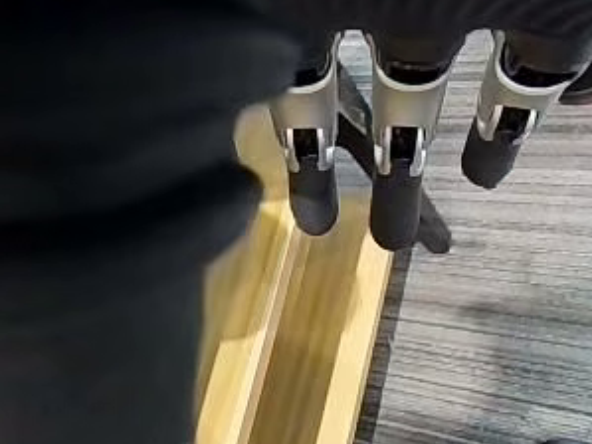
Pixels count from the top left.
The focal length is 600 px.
<question>Checking: how far is pixel column 402, row 121 from my camera right now?</question>
<answer>~0.140 meters.</answer>
<question>depth from camera for pixel column 553, row 312</question>
<answer>~0.534 meters.</answer>
<question>Estimate depth: pixel column 331, row 302.</question>
<answer>~0.535 meters.</answer>
<question>If you stretched a string from pixel column 470, row 397 straight to pixel column 402, row 121, how long would it be?</question>
<answer>~0.468 meters.</answer>
<question>Which is the closer of the two, pixel column 303, row 324 or pixel column 280, row 60?</question>
<answer>Pixel column 280, row 60.</answer>
<question>What's the z-distance of pixel column 581, row 228 from the camera?</question>
<answer>~0.548 meters.</answer>
